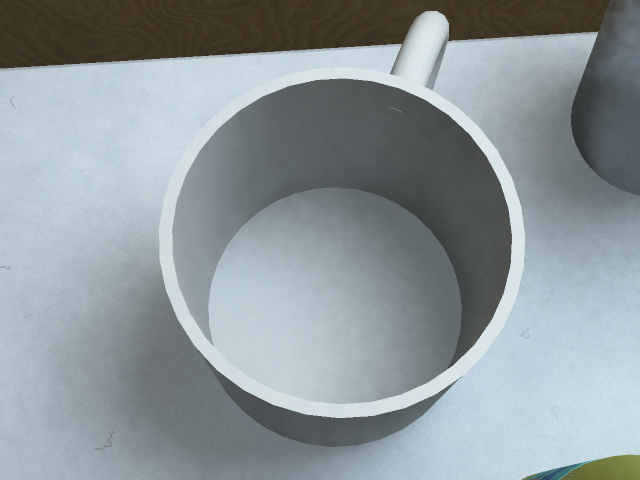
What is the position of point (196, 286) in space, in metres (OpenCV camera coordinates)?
(-0.034, 0.013, 0.261)

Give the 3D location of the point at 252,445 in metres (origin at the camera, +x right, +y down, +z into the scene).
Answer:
(-0.020, 0.062, 0.283)

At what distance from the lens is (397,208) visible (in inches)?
11.82

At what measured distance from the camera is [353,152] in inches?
10.73

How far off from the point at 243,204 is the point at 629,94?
11.3cm

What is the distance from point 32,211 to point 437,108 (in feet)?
0.48

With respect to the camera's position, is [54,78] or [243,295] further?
[54,78]

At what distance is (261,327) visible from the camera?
28.9 centimetres

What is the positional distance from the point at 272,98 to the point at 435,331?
98 mm

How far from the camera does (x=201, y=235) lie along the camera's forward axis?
25.8 cm

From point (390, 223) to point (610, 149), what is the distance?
0.231 ft

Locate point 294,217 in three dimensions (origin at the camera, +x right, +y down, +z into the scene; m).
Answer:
(-0.008, -0.007, 0.299)

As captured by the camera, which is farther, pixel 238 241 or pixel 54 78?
pixel 54 78

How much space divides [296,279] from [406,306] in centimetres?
3.5

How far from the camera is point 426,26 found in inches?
9.64

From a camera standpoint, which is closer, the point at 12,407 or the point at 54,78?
the point at 12,407

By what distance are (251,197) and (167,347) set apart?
54 mm

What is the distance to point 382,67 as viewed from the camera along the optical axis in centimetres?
31.9

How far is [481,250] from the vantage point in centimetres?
25.4

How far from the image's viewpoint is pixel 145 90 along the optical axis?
316 millimetres

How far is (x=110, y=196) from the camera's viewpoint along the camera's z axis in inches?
12.01
